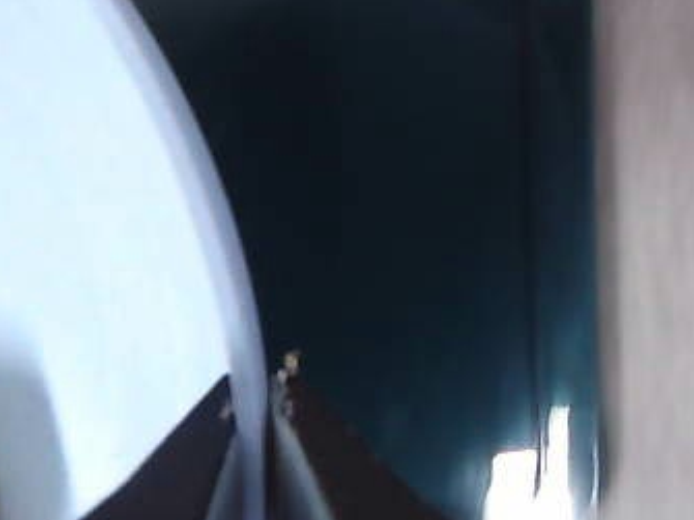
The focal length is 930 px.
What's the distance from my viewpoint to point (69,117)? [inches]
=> 5.6
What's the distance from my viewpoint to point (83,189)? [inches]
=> 5.8
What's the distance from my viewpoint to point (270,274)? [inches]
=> 8.9
